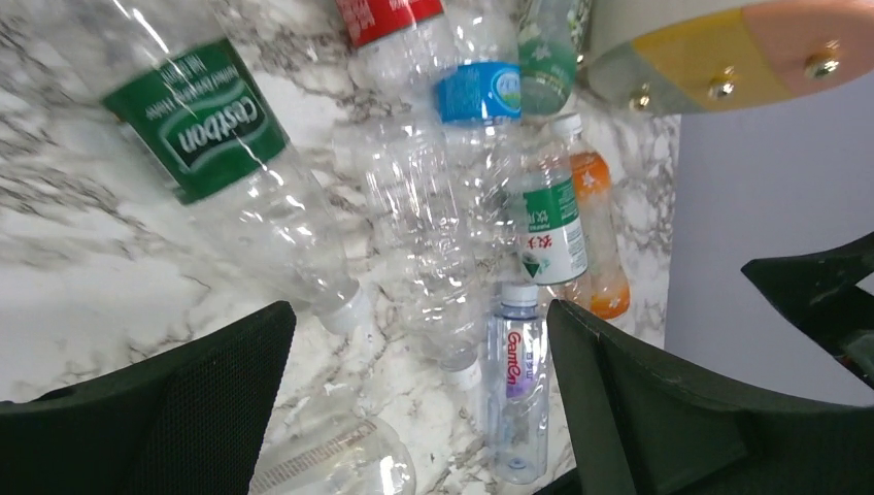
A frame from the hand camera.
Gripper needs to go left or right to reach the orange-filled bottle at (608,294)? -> right
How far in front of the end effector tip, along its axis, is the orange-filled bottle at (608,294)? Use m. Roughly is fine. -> roughly 0.18 m
